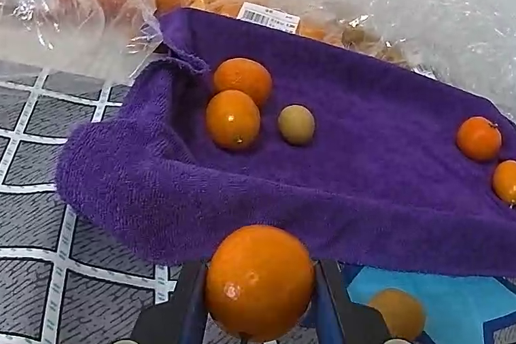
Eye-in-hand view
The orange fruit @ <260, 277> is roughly 0.03 meters across.
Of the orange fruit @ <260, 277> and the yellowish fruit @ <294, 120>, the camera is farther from the yellowish fruit.
